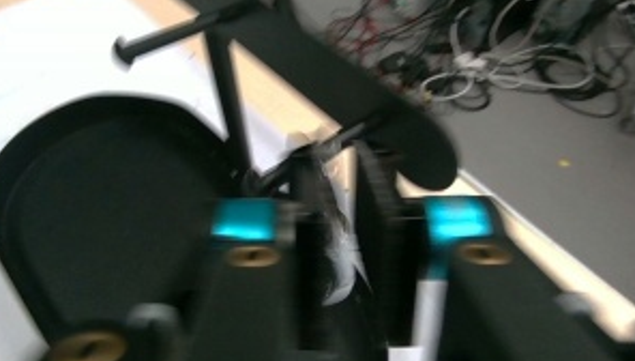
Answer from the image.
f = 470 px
Question: Let me know the depth of pixel (172,76). Report lengths in centimetres.
Answer: About 40.3 centimeters.

Question: camera distance: pixel (89,250) less than pixel (254,29)? True or false?
Answer: False.

Question: I want to know how far pixel (106,145) is from the camera. Report lengths in centimetres.
Answer: About 34.8 centimeters.

Question: what depth is pixel (104,291) at
Report lengths in centimetres.
Answer: About 28.2 centimeters.

Question: What's the spatial distance between pixel (89,250) and pixel (104,291) (centimetres)?
Answer: About 3.2 centimeters.

Question: Could you figure out which of pixel (43,289) and pixel (603,119) is farther away?
Answer: Pixel (603,119).

Question: What's the as-the-crow-flies distance from pixel (43,289) to pixel (254,29) (centimetres)?
Answer: About 23.1 centimeters.

